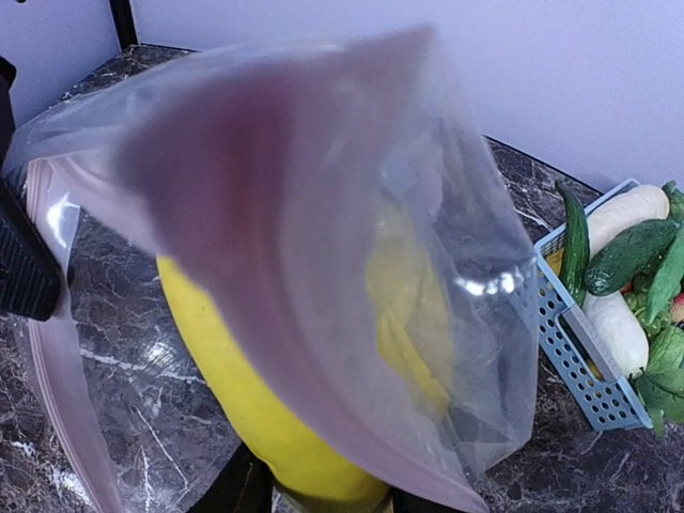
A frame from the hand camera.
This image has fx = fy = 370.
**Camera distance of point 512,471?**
About 264 mm from the camera.

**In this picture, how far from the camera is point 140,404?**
Roughly 266 mm from the viewpoint.

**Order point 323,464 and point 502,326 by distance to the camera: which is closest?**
Closer: point 323,464

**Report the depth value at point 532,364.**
317 mm from the camera.

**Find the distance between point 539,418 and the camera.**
Looks like 292 mm.

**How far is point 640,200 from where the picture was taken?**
Somewhere near 314 mm.

